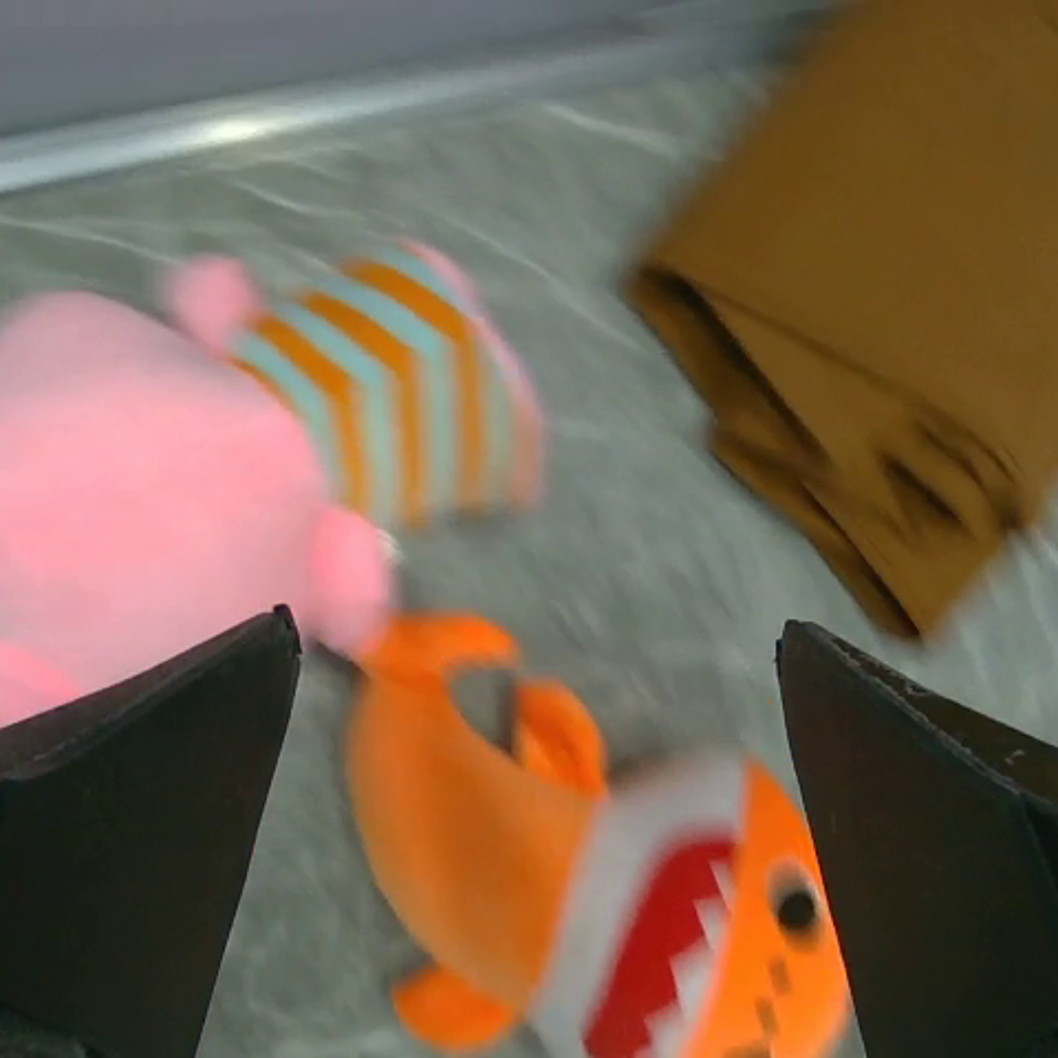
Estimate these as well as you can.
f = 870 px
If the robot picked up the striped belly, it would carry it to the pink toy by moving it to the left in the frame.
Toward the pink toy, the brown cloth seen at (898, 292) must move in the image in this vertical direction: down.
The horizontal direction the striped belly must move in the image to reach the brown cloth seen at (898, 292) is right.
